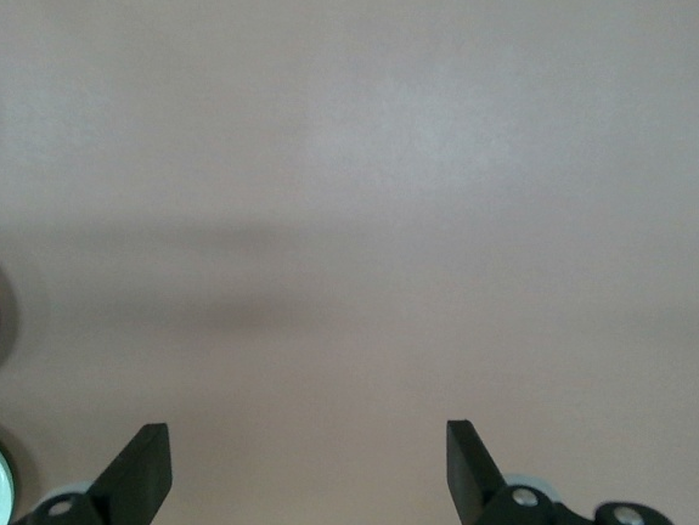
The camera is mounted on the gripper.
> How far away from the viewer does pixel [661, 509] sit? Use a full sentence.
Pixel [661, 509] sits 24.0 inches from the camera.
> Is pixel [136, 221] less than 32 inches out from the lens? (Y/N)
Y.
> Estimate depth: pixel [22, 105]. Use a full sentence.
Pixel [22, 105] lies at roughly 19.7 inches from the camera.
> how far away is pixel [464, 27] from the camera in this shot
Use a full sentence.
Along the camera's viewing axis, pixel [464, 27] is 19.6 inches out.
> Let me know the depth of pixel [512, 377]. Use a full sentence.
The depth of pixel [512, 377] is 22.5 inches.
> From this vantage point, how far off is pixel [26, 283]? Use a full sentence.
In this image, the depth of pixel [26, 283] is roughly 21.1 inches.
